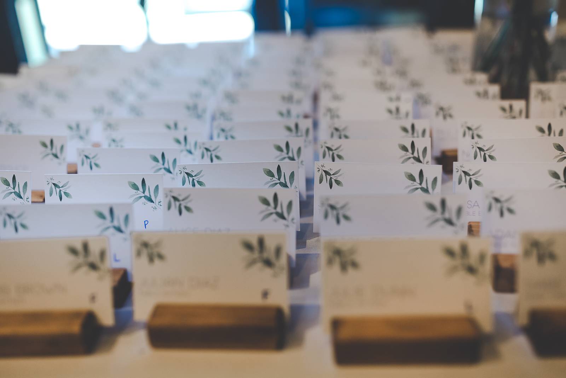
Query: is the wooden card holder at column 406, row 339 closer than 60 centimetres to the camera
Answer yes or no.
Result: Yes.
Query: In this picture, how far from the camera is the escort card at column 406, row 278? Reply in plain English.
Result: It's about 34.8 centimetres away.
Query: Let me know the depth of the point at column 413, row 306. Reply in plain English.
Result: I'd estimate 35.0 centimetres.
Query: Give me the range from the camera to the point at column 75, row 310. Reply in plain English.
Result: About 36.4 centimetres from the camera.
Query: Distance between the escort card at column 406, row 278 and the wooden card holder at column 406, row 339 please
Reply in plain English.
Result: I get 3.2 centimetres.
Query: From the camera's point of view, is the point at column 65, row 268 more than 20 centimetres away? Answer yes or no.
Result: Yes.
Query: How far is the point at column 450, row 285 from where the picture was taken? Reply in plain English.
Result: The depth is 34.8 centimetres.
